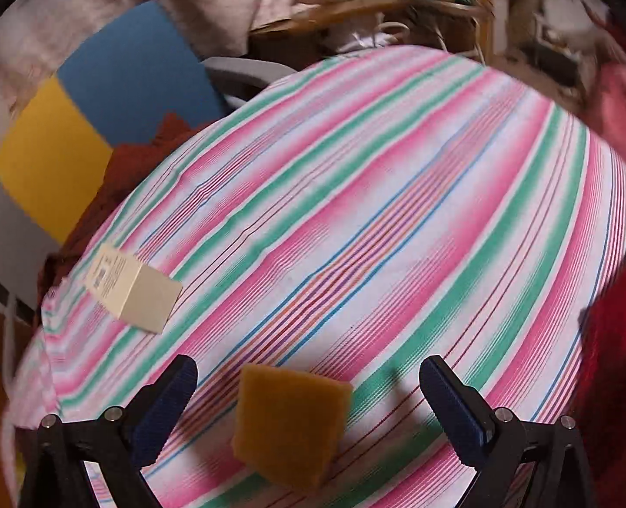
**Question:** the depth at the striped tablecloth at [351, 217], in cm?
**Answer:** 21

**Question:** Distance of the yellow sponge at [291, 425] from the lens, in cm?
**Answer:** 12

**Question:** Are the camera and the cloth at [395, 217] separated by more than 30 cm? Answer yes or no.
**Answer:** No

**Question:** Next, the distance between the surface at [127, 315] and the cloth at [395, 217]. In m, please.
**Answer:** 0.23

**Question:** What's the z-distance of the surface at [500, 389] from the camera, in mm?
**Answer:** 118

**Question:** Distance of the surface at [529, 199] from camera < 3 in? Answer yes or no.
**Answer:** No

